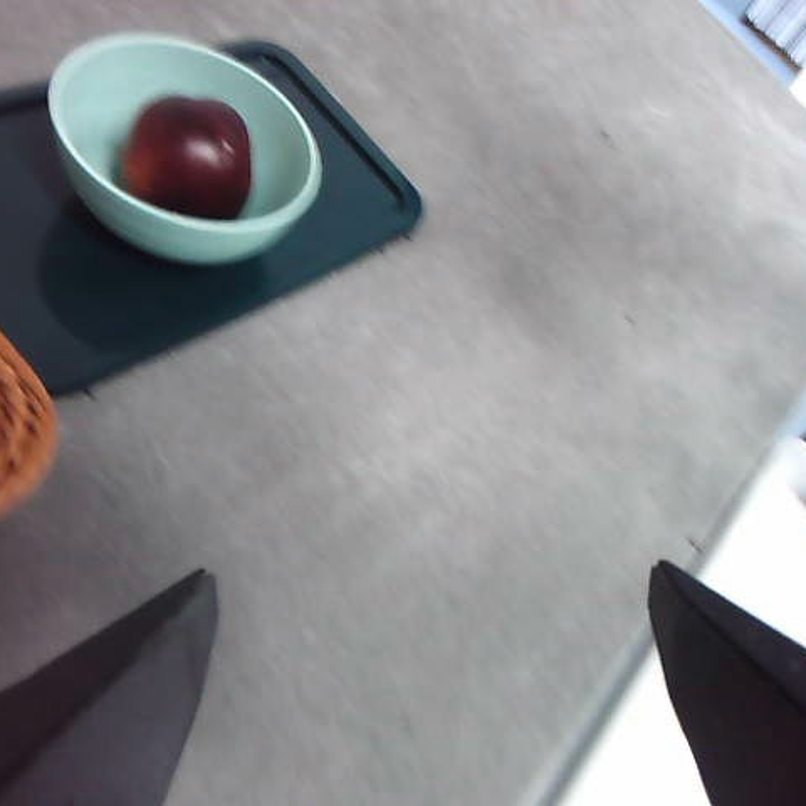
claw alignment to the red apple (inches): left 4.5 and up 2.4
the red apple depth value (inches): 14.0
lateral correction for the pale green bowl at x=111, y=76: left
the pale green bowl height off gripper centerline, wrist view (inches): up 3.5
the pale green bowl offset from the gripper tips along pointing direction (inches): 11.9
